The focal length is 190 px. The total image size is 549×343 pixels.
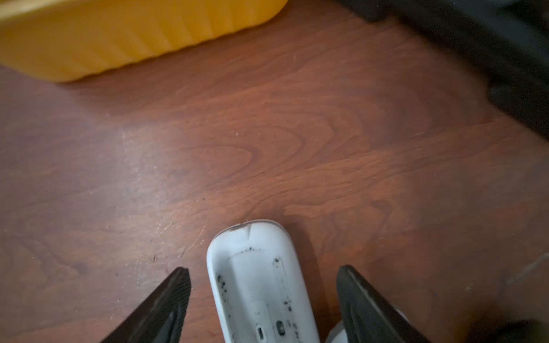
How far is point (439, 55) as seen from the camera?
0.506 feet

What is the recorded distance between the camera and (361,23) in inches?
6.08

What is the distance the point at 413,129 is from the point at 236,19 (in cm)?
14.9

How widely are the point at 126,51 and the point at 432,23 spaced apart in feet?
0.686

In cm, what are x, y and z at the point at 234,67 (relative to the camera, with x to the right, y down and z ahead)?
(-3.2, -7.7, 15.0)

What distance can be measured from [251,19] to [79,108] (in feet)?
0.489

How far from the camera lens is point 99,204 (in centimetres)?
14.1

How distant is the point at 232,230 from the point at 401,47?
178mm

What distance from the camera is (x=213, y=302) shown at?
13.9 centimetres

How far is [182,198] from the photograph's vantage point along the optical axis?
14.3 centimetres

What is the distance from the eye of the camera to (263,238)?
118 millimetres

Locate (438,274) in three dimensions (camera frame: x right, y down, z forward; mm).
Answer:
(115, 68, 144)

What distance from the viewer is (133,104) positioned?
0.146m

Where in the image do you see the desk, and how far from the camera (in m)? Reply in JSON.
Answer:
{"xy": [266, 132], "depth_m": 0.148}

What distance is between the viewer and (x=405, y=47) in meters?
0.154

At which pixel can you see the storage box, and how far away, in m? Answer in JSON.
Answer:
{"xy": [131, 33], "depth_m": 0.117}
